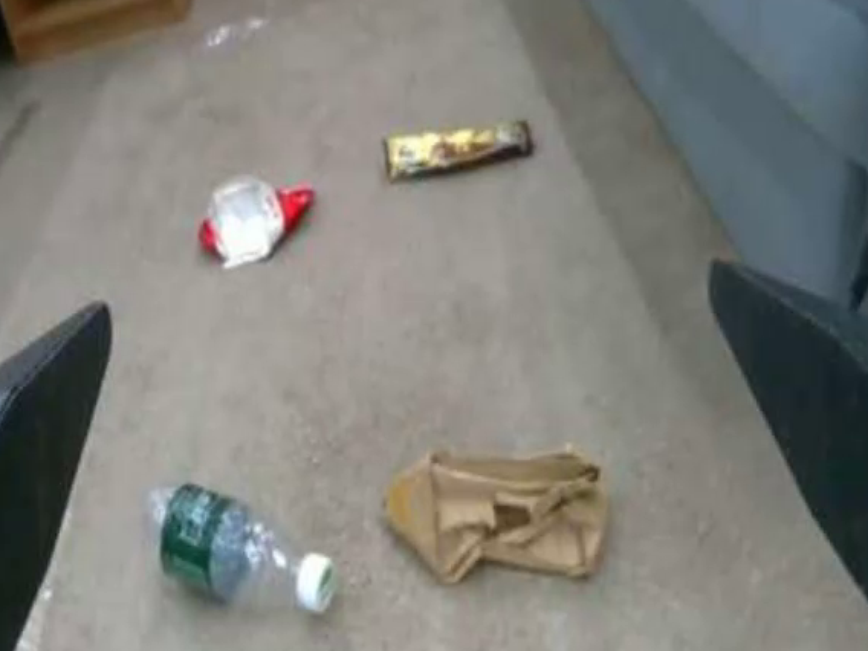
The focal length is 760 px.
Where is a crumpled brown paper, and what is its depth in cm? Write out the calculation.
Position in the image: (498, 509)
Edges: (386, 519), (607, 514)
Size in pixels = √((607 − 386)² + (519 − 514)²) = 221 px
Actual size ≈ 17.8 cm
Distance from the camera = focal length × actual size ÷ size in pixels = 760 × 17.8 ÷ 221 = 61.2 cm
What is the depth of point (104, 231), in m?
1.132
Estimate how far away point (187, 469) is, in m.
0.755
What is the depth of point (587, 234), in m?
0.879
